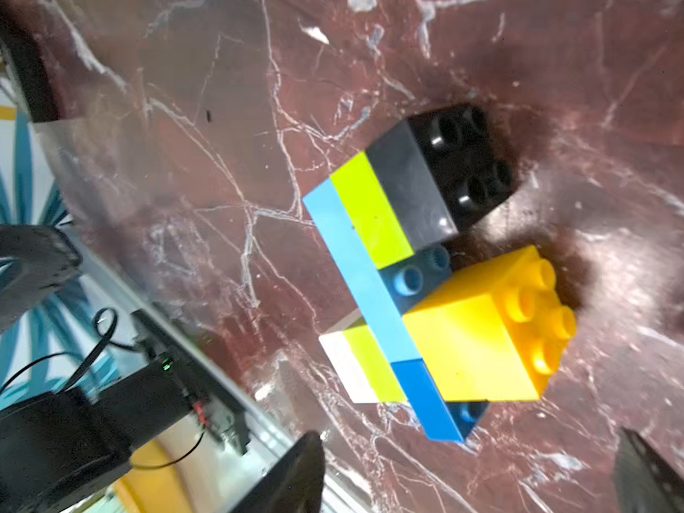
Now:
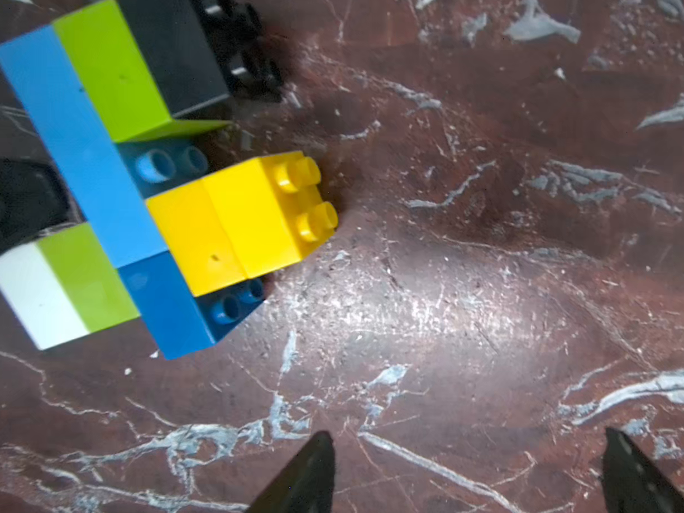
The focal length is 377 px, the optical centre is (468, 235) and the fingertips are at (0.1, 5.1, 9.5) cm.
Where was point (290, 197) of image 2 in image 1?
[523, 325]
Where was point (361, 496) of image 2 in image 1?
out of view
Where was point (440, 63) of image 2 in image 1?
out of view
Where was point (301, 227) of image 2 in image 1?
[536, 358]
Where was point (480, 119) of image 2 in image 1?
out of view
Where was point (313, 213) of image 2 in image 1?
[548, 334]
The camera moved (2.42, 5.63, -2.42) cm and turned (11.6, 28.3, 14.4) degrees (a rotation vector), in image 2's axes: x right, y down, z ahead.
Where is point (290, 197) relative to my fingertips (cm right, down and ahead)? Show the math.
Same point in image 1: (523, 325)
Lens distortion: small
Without the rotation = (523, 325) rotated by (-11.6, -28.3, -14.4) degrees = (364, 423)
Disparity in y = 423 - 197 = 226 px
Pixels from centre = 423 - 235 = 188 px
Depth = (focal length * move down - pixels from centre * move ahead) / disparity = (377 * 5.63 - 188 * (-2.42)) / 226 = (2122.51 - (-454.96)) / 226 = 2577.47 / 226 = 11.4 cm
Right of the camera = (x - centre x) * depth / focal length = (290 - 468) * 11.4 / 377 = -5.4 cm
Down from the camera = (y - centre y) * depth / focal length = (197 - 235) * 11.4 / 377 = -1.1 cm
Offset = (right, down, depth) - fingertips = (-5.4, -1.1, 11.4) - (0.1, 5.1, 9.5) = (-5.5, -6.2, 1.9) cm
Between the fingers? no
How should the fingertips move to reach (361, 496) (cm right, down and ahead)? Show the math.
Same point in image 1: out of view, so can't triangulate
Depth: about 18.1 cm
Right of the camera: about -5.2 cm
Down from the camera: about 11.7 cm
Offset = (right, down, depth) - fingertips = (-5.2, 11.7, 18.1) - (0.1, 5.1, 9.5) = (-5.3, 6.6, 8.6) cm
Between the fingers? no
